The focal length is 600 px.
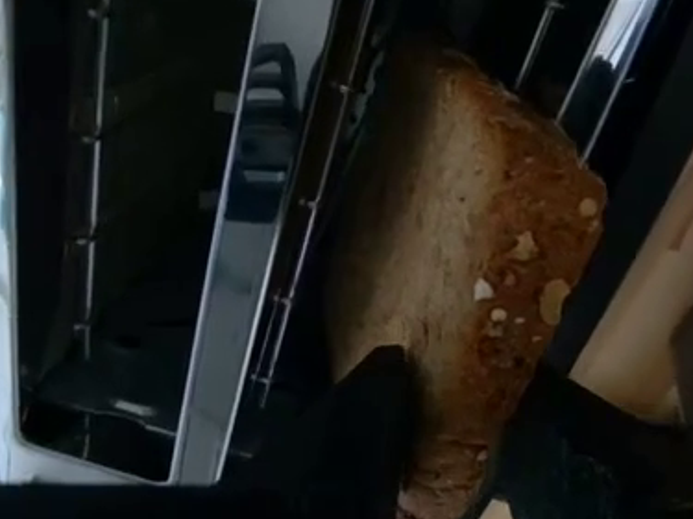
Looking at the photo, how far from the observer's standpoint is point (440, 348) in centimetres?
8.8

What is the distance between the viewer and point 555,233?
0.075 m

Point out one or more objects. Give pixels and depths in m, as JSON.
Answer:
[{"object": "toast slice", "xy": [457, 285], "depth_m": 0.085}]

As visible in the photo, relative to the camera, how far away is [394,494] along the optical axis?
0.089m

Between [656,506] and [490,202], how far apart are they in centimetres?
4.0

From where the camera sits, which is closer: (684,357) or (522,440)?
(522,440)

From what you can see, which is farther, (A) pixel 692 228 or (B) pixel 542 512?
(A) pixel 692 228

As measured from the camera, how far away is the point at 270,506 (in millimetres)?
35

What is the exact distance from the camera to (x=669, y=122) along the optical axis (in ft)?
0.384

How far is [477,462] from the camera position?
87 millimetres

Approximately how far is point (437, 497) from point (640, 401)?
271 mm

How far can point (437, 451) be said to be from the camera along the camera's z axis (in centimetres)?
8.8

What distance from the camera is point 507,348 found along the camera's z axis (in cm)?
8.0

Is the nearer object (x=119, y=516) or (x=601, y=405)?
(x=119, y=516)

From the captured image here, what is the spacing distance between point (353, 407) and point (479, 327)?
20mm

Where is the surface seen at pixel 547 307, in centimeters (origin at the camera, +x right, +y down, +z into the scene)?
(2.7, 0.6, 7.7)

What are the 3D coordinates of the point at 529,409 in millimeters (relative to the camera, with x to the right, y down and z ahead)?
(26, 21, 81)
